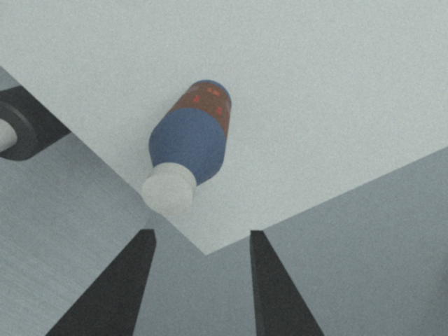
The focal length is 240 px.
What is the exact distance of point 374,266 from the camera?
5.494 feet

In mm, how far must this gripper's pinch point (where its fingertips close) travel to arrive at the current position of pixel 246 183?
250

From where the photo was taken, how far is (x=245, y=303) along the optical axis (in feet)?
6.625

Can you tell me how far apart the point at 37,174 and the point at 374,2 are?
27.25 inches

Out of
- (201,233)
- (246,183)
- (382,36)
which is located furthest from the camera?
(201,233)

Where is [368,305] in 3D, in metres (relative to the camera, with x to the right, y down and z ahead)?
(1.148, 1.092, 1.913)

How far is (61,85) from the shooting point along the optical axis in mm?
294

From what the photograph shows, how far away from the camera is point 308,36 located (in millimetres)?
249

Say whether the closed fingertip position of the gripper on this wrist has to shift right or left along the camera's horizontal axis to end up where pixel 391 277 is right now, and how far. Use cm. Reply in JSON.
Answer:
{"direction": "right", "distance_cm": 120.5}

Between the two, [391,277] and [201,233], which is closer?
[201,233]

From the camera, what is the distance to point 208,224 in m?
0.398

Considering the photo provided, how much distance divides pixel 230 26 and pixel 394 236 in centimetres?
175.7

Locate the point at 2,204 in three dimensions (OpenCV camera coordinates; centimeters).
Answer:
(-44.1, 7.2, 48.0)

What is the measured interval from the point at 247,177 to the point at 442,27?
260 millimetres

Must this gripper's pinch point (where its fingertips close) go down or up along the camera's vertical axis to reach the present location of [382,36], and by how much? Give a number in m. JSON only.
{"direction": "up", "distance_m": 0.163}

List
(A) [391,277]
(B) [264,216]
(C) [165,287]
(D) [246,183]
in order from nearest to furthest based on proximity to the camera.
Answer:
1. (D) [246,183]
2. (B) [264,216]
3. (A) [391,277]
4. (C) [165,287]

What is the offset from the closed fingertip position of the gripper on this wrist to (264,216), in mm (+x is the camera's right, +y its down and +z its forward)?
(73, 48, 277)

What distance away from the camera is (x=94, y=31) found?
261mm

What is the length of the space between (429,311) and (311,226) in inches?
52.99

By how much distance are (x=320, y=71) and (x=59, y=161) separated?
0.652 m

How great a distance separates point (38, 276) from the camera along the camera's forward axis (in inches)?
18.54

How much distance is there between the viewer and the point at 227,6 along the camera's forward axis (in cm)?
24.1

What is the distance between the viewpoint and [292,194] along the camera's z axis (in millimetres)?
354

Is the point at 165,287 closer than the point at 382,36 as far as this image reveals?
No

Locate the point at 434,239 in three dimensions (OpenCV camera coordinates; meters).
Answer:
(1.317, 0.445, 1.508)

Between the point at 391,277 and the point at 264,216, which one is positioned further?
the point at 391,277

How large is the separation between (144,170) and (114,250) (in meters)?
0.394
